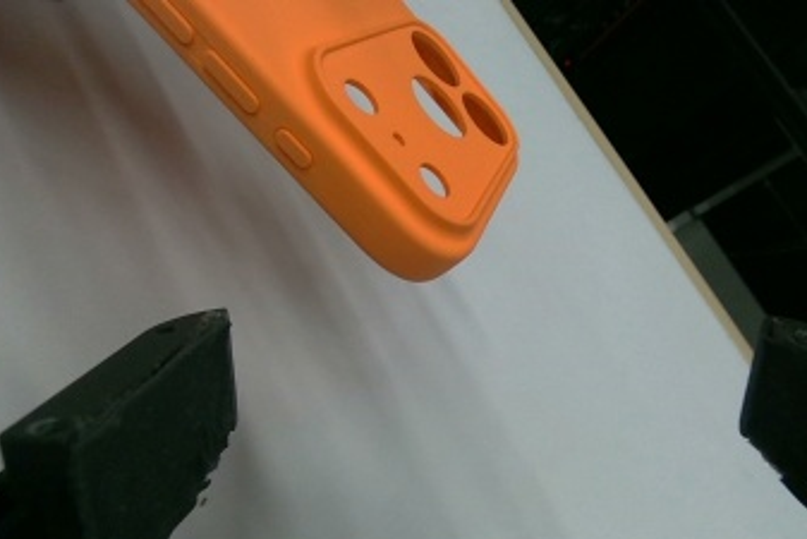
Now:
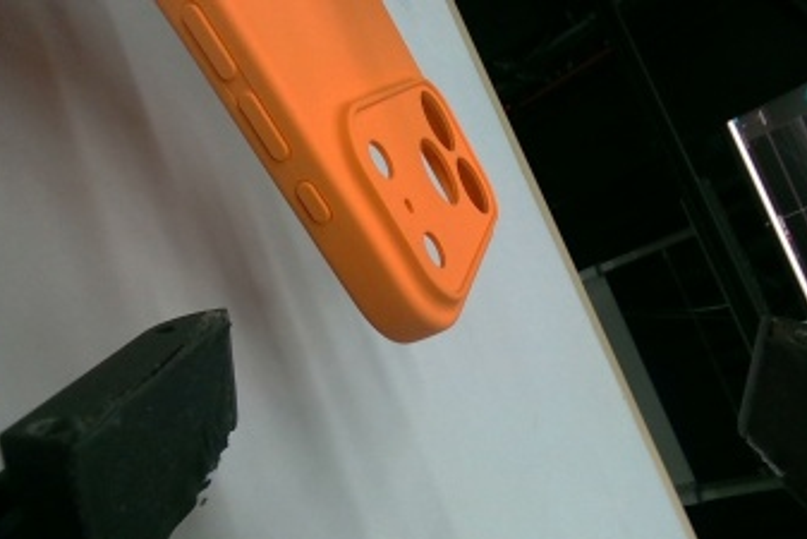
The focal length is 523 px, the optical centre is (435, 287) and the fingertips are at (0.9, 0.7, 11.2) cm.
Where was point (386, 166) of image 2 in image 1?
[370, 103]
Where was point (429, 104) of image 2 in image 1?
[424, 43]
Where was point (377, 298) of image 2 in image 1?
[376, 236]
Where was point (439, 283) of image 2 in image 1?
[441, 212]
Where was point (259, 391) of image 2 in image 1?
[318, 364]
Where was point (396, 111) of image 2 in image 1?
[379, 51]
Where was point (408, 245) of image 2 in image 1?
[398, 177]
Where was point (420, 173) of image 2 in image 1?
[414, 109]
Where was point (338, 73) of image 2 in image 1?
[303, 19]
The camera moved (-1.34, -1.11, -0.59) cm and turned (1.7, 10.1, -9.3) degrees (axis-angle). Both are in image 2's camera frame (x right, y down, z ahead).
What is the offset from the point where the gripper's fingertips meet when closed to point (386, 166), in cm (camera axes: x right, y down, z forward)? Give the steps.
Same point in image 1: (370, 103)
Lens distortion: small
With the camera's turn undone = (370, 103) rotated by (-1.7, -10.1, 9.3) degrees = (306, 99)
Disparity in x = 306 - 386 = -80 px
Pixels from centre = 306 - 435 = -129 px
Depth = (focal length * move right - pixels from centre * move ahead) / disparity = (523 * (-1.34) - (-129) * (-0.59)) / (-80) = (-700.82 - 76.11) / (-80) = -776.93 / (-80) = 9.7 cm
Right of the camera = (x - centre x) * depth / focal length = (386 - 435) * 9.7 / 523 = -0.9 cm
Down from the camera = (y - centre y) * depth / focal length = (166 - 287) * 9.7 / 523 = -2.2 cm
Offset = (right, down, depth) - fingertips = (-0.9, -2.2, 9.7) - (0.9, 0.7, 11.2) = (-1.8, -2.9, -1.5) cm
Between the fingers? no
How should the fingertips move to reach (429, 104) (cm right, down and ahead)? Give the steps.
Same point in image 1: (424, 43)
Lens distortion: small
With the camera's turn undone = (424, 43) rotated by (-1.7, -10.1, 9.3) degrees = (370, 53)
Disparity in x = 370 - 429 = -59 px
Pixels from centre = 370 - 435 = -65 px
Depth = (focal length * move right - pixels from centre * move ahead) / disparity = (523 * (-1.34) - (-65) * (-0.59)) / (-59) = (-700.82 - 38.35) / (-59) = -739.17 / (-59) = 12.5 cm
Right of the camera = (x - centre x) * depth / focal length = (429 - 435) * 12.5 / 523 = -0.1 cm
Down from the camera = (y - centre y) * depth / focal length = (104 - 287) * 12.5 / 523 = -4.4 cm
Offset = (right, down, depth) - fingertips = (-0.1, -4.4, 12.5) - (0.9, 0.7, 11.2) = (-1.0, -5.1, 1.3) cm
Between the fingers? no
